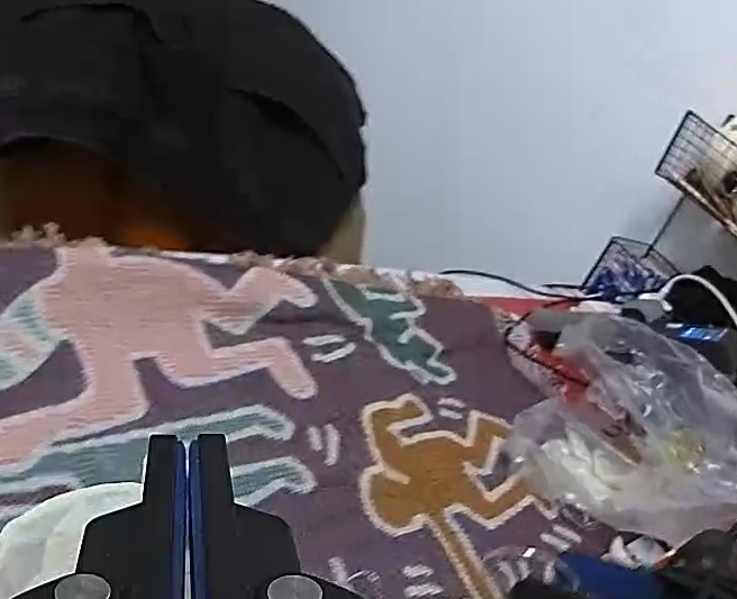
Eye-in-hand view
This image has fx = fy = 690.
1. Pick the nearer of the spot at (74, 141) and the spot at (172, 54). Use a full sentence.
Of the two, the spot at (74, 141) and the spot at (172, 54), the one nearest the camera is the spot at (74, 141).
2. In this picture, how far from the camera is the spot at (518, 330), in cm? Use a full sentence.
Seen from the camera, the spot at (518, 330) lies at a depth of 70.1 cm.
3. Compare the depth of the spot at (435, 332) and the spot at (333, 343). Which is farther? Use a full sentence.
From the camera's viewpoint, the farther of the spot at (435, 332) and the spot at (333, 343) is the spot at (435, 332).
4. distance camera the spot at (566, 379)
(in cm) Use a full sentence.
Looking through the camera, the spot at (566, 379) is about 58.5 cm away.
